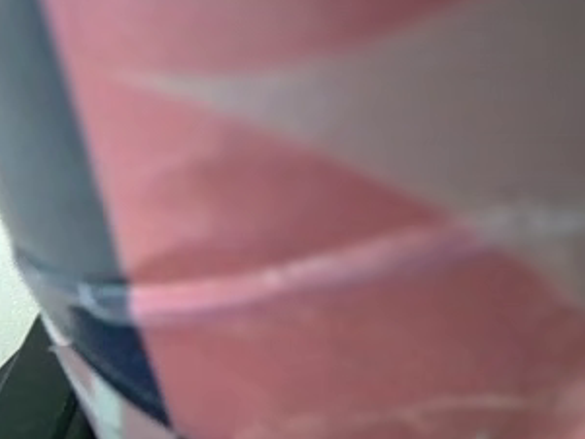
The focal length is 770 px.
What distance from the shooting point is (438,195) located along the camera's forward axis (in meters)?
0.046

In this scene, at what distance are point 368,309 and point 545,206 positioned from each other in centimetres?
1.3

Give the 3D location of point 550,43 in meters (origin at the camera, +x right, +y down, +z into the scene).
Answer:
(0.014, -0.010, 0.041)

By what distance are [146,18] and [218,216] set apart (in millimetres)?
13

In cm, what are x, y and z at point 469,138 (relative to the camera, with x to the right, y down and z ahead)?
(1.0, -0.5, 4.4)

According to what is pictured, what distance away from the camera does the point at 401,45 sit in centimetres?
4.2

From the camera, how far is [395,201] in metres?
0.046

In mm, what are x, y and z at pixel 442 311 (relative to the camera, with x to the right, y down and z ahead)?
(10, 6, 49)

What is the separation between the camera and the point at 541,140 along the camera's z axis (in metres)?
0.044

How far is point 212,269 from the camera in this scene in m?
0.052

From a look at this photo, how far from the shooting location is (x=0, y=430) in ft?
0.223

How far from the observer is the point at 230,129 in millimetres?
47

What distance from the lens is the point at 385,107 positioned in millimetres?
44

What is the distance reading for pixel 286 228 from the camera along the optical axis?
49 mm
